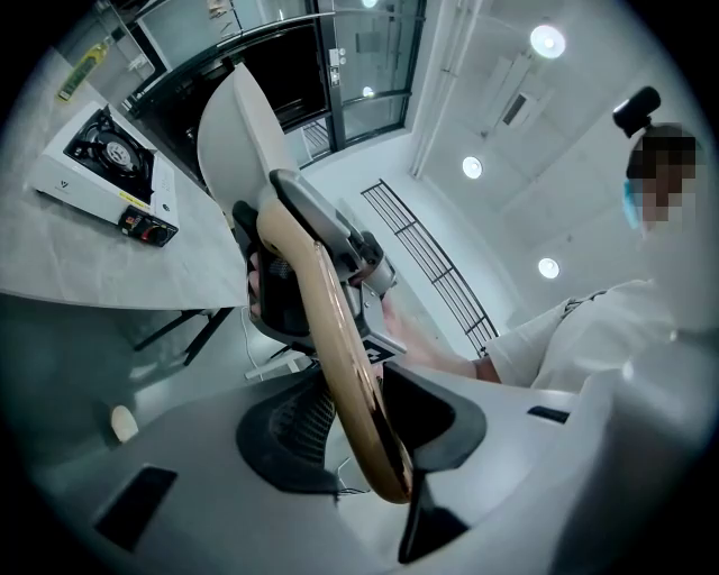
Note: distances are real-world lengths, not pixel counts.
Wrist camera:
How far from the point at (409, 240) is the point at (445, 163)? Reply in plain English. From the point at (445, 163) to the point at (409, 240) it is 2.06 m.
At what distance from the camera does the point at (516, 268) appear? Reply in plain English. As far as I can tell, the point at (516, 268) is 3.18 m from the camera.
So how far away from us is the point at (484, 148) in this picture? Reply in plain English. From the viewpoint of this photo, the point at (484, 148) is 2.23 m away.
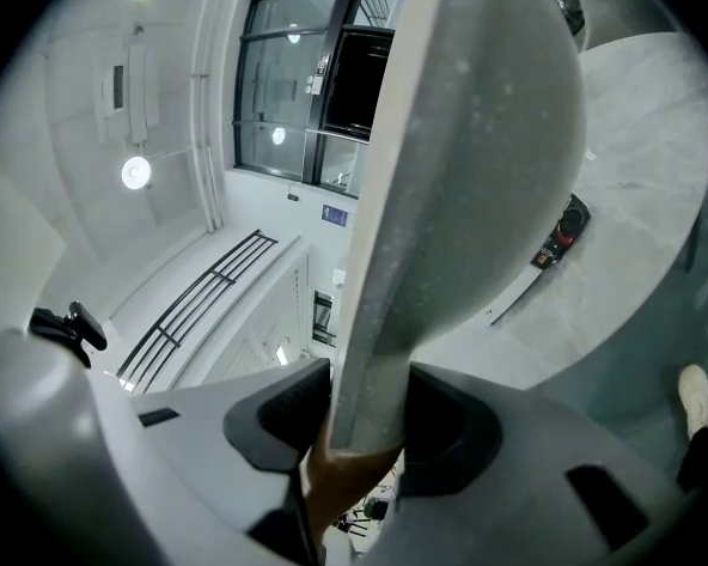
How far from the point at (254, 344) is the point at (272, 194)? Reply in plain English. From the point at (272, 194) to the point at (254, 344) it is 2.56 m.
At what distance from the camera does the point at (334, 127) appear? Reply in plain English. As far as I can tell, the point at (334, 127) is 2.03 m from the camera.
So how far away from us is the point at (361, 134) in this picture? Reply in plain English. From the viewpoint of this photo, the point at (361, 134) is 2.03 m away.
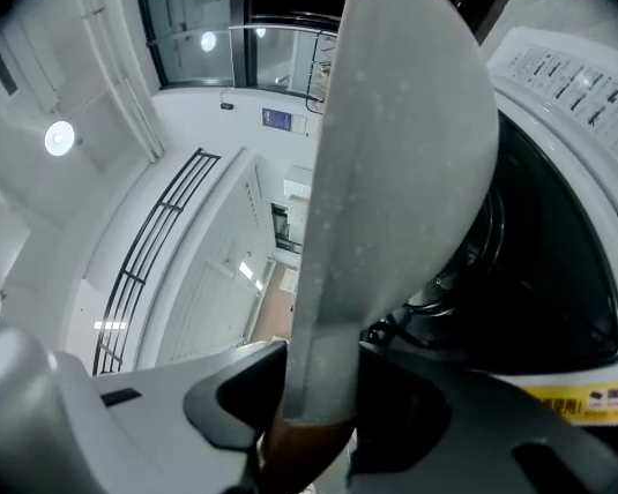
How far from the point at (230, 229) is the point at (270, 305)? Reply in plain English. From the point at (270, 305) to the point at (230, 229) it is 2.63 m.
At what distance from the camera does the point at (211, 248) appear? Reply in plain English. As far as I can tell, the point at (211, 248) is 2.60 m from the camera.
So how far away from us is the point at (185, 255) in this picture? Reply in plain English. From the viewpoint of this photo, the point at (185, 255) is 2.04 m away.
